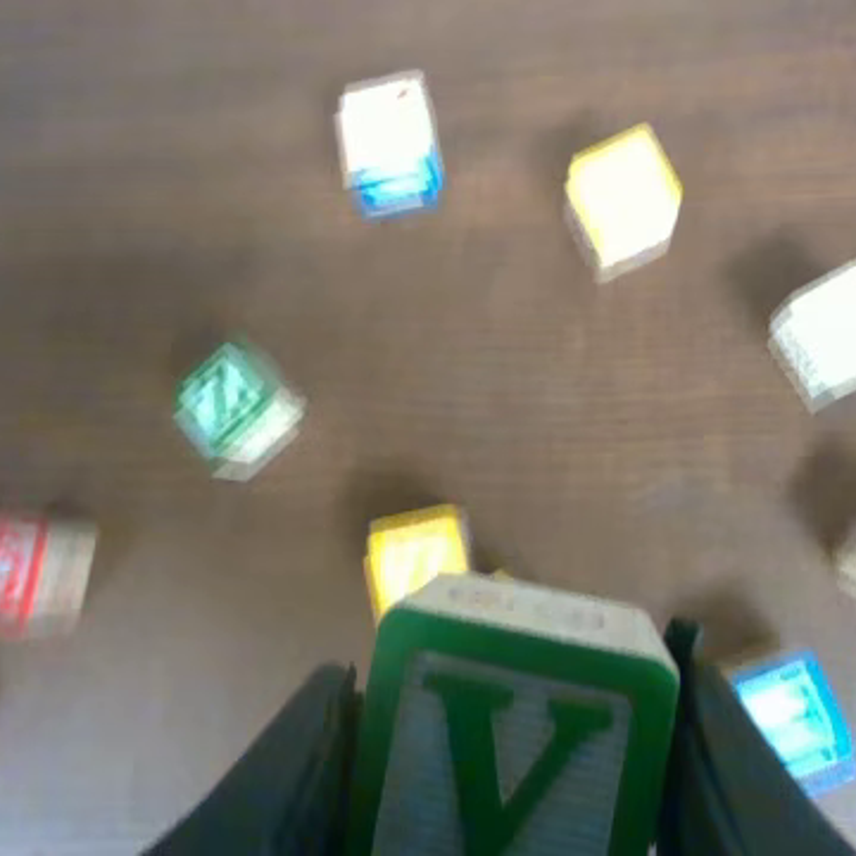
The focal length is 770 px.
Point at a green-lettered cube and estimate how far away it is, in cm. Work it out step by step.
Pixel: (241, 407)
Edges: (200, 369), (273, 453)
Size in pixels = √((273 − 200)² + (453 − 369)²) = 111 px
Physical size ≈ 4.1 cm
Distance from the camera = focal length × physical size / size in pixels = 770 × 4.1 / 111 = 28.4 cm
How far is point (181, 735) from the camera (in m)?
0.29
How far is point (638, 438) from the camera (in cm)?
28.3
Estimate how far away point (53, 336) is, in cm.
32.2
